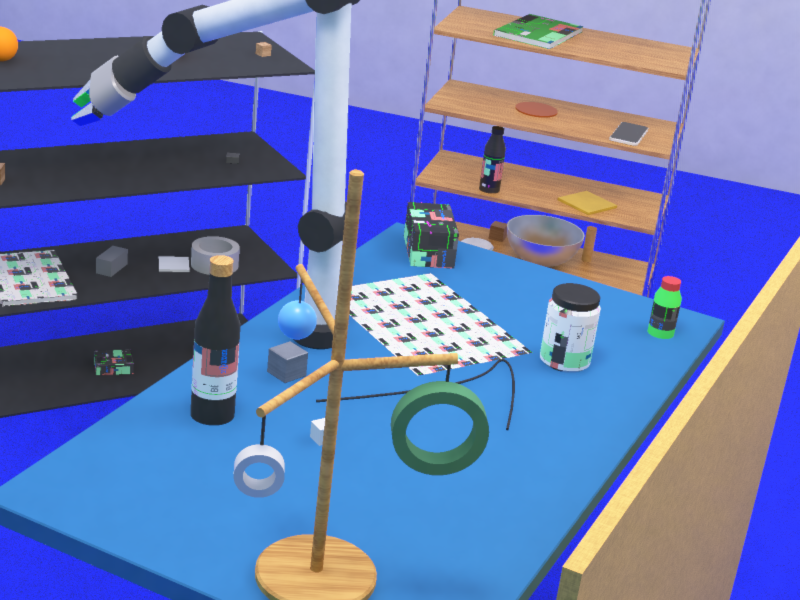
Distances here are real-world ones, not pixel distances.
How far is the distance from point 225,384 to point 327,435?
0.378 metres

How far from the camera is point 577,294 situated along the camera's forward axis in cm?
215.7

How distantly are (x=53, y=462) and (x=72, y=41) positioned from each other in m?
1.523

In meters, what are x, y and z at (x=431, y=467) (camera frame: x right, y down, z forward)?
(0.034, 0.183, 1.577)

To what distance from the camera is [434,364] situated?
1.541 metres

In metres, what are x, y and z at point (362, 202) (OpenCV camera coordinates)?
(-0.115, -0.298, 4.416)

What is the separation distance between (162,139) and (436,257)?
1093 mm

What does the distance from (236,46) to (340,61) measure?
1267mm

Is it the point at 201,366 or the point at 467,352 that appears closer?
the point at 201,366

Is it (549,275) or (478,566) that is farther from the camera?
(549,275)

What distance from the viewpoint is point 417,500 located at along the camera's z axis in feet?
6.004

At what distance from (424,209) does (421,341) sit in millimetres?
379

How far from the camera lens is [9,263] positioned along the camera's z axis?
3185 millimetres

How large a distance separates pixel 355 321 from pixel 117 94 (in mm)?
503

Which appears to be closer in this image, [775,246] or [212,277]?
[212,277]

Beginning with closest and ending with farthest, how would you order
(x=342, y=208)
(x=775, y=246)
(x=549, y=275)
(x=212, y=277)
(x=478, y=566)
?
(x=478, y=566) → (x=212, y=277) → (x=342, y=208) → (x=549, y=275) → (x=775, y=246)

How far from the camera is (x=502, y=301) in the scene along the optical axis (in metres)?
2.384

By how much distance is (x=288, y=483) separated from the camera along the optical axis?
6.014 ft

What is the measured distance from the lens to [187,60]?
10.096 ft

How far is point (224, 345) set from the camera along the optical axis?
1888 millimetres

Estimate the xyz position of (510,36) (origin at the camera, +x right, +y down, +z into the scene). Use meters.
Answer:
(0.257, -0.613, 3.361)

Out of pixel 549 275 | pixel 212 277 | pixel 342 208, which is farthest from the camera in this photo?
pixel 549 275

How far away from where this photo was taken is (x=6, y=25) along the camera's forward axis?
550.2 centimetres
